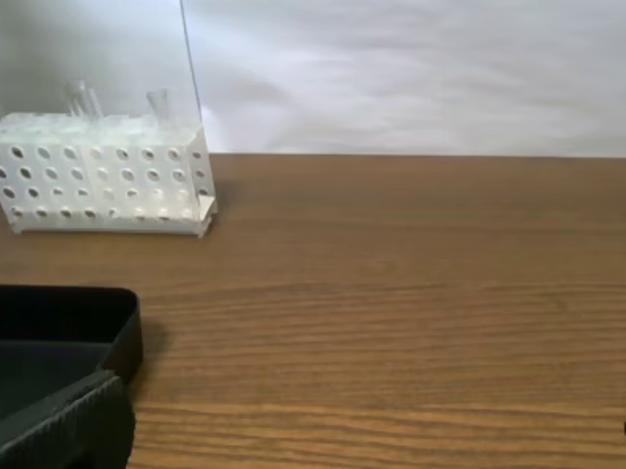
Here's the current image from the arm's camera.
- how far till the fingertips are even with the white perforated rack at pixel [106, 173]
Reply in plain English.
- Projected onto the approach axis, the distance from the fingertips to the white perforated rack comes to 31.8 centimetres.
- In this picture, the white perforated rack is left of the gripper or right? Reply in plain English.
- Relative to my fingers, the white perforated rack is on my left.
